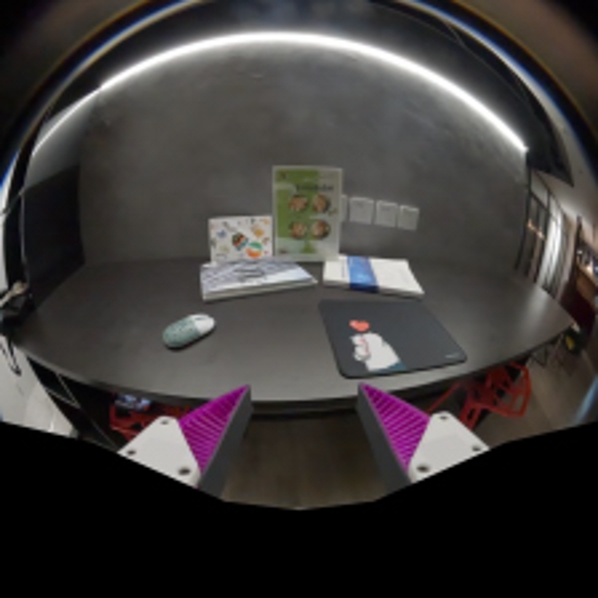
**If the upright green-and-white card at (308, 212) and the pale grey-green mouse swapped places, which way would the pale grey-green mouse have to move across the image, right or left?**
right

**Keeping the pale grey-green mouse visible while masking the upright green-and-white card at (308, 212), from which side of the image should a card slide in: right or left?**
right

